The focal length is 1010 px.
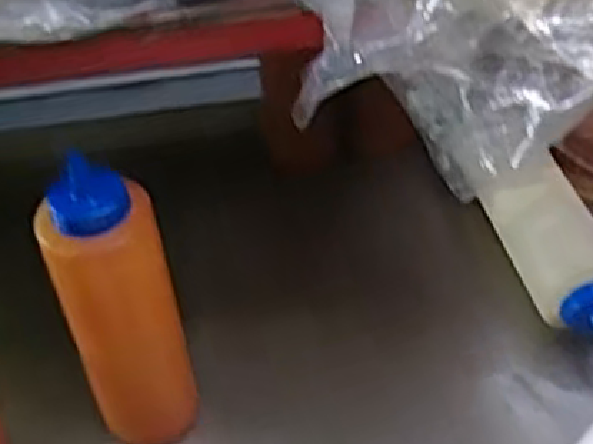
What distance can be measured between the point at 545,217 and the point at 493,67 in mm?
290

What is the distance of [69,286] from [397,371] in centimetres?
23.9

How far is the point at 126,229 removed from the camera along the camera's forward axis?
516 mm

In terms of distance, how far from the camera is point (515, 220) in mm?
688

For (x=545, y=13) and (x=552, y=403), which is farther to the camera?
(x=552, y=403)

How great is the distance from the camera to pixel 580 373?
0.66 meters

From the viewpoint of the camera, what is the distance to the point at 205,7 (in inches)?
17.21

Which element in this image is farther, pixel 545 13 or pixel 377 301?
pixel 377 301

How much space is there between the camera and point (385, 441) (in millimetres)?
621

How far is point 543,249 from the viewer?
671mm

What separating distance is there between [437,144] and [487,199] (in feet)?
1.08

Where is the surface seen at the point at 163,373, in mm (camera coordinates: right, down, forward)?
(-78, 89, 590)

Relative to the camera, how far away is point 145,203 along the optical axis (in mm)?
523

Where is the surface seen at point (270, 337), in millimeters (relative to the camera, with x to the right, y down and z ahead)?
(-18, 79, 693)

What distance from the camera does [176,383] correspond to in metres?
0.60

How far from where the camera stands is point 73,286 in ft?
1.73

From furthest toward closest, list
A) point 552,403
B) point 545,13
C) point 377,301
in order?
1. point 377,301
2. point 552,403
3. point 545,13

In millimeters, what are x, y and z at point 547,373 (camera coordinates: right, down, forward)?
(163, 99, 662)

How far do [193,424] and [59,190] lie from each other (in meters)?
0.19

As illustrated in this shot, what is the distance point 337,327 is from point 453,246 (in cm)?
11.2

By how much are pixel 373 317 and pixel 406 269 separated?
5.3 centimetres

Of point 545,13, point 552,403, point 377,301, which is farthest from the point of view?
point 377,301
